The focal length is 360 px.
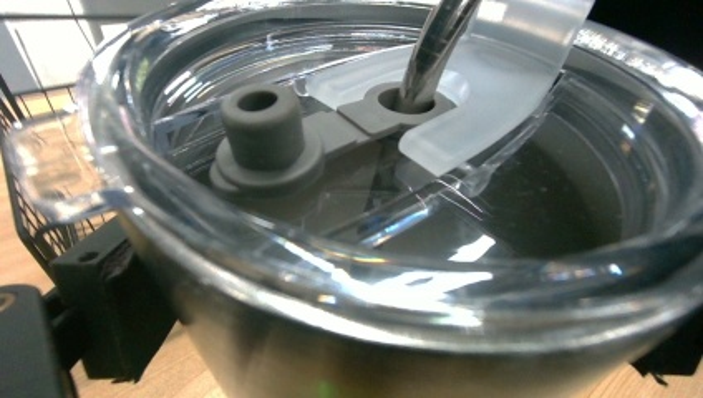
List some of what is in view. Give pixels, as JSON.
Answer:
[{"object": "clear lid", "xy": [349, 155]}, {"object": "tumbler", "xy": [332, 347]}, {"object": "metal straw", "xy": [435, 47]}]

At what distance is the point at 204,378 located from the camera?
0.189 metres

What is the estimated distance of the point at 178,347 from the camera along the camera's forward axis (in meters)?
0.201

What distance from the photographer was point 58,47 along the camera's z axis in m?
1.661

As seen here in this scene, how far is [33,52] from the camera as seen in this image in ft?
5.210

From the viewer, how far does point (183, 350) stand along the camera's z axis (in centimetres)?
20.0
